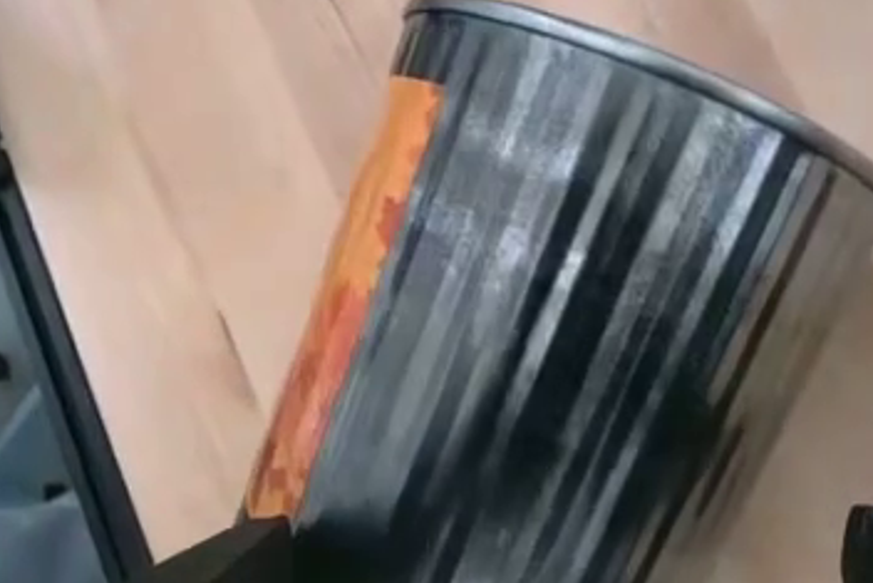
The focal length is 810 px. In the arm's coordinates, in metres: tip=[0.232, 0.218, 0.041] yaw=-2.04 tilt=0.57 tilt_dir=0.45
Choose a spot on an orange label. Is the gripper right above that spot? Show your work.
Orange label: at (353, 284)
Going straight down, the gripper lands at: (580, 540)
Offset right in the picture ≈ -0.025 m
Offset up in the picture ≈ 0.034 m
Picture right, in the arm's axes = (cos(yaw), sin(yaw)) = (cos(-2.04), sin(-2.04)) = (-0.452, -0.892)
Picture up, in the arm's axes = (-sin(yaw), cos(yaw)) = (0.892, -0.452)
Move = offset right * picture right + offset up * picture up = -0.025 * (-0.452, -0.892) + 0.034 * (0.892, -0.452) = (0.042, 0.007) m
Goal = tip + move = (0.232, 0.218) + (0.042, 0.007) = (0.274, 0.225) m
Distance to move = sqrt(0.042^2 + 0.007^2) = 0.043 m
Lined up (within 0.02 m)? 0.043 >= 0.02, so no
